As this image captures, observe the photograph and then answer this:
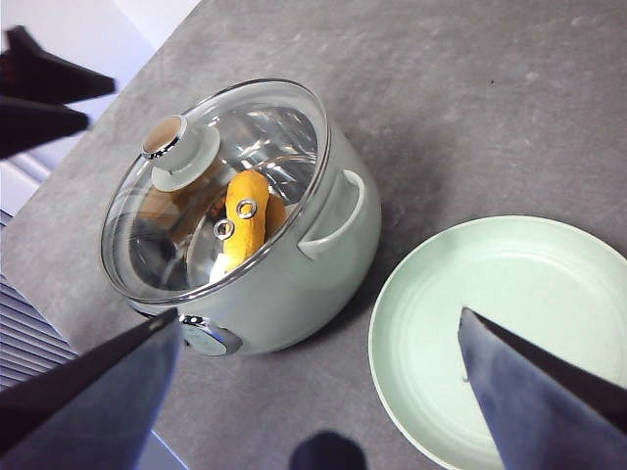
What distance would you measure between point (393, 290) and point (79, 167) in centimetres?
73.3

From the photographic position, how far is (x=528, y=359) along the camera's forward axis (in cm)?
9.8

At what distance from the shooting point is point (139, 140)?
80.6 centimetres

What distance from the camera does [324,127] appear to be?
0.361 meters

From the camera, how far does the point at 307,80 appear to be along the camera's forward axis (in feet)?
2.159

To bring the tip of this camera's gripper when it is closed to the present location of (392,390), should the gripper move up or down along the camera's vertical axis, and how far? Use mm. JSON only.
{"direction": "down", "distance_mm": 95}

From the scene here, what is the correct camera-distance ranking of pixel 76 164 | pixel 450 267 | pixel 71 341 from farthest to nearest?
pixel 76 164
pixel 71 341
pixel 450 267

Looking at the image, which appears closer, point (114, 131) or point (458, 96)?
point (458, 96)

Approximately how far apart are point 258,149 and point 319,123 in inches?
4.87

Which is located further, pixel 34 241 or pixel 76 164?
pixel 76 164

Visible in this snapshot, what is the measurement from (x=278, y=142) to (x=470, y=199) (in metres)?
0.202

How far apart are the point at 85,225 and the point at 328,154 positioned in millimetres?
547

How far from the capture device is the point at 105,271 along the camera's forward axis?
382 millimetres

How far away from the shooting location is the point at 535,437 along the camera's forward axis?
0.312ft

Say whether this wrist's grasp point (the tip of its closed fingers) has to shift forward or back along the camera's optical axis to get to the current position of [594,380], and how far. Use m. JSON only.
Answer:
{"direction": "back", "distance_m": 0.044}

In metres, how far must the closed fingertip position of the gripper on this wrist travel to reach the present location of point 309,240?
0.195

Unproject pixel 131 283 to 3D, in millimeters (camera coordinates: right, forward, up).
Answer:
(-163, 382, -43)

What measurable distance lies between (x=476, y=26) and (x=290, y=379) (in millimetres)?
470

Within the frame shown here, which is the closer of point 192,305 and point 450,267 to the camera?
point 192,305

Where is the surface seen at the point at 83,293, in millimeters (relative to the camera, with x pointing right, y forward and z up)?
(-335, 625, -84)

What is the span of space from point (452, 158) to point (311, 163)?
0.145m

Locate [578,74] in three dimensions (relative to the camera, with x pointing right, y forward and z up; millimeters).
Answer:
(254, 438, 157)

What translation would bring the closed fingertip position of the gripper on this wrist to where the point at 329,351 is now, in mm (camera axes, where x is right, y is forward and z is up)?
(8, 270, -82)

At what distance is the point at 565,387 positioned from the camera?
0.086 metres

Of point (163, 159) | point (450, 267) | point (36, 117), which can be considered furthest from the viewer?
point (450, 267)

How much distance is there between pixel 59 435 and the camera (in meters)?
0.077

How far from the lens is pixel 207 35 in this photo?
927mm
